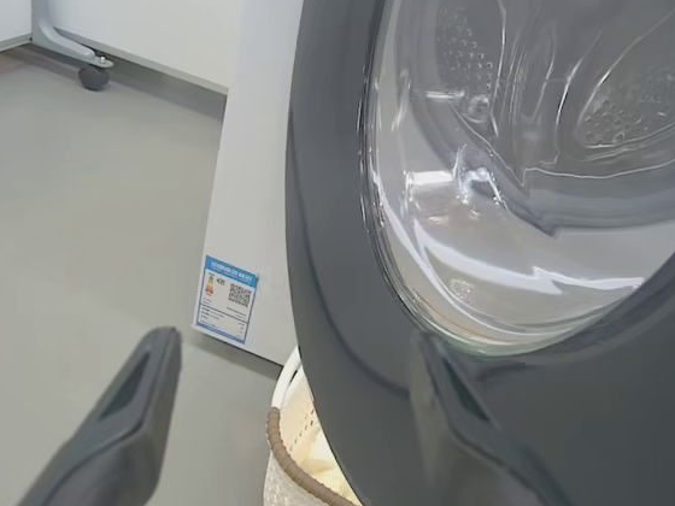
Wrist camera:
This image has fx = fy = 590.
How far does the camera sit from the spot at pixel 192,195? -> 39.6 inches, roughly.
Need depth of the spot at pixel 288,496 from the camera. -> The depth is 18.6 inches.
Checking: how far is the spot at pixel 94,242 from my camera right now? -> About 32.9 inches from the camera.
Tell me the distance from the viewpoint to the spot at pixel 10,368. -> Depth: 24.6 inches.
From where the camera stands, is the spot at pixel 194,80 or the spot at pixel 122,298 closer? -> The spot at pixel 122,298.
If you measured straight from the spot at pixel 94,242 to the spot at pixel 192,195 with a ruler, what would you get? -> Roughly 8.5 inches.
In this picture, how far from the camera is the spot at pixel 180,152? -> Estimated at 44.1 inches.
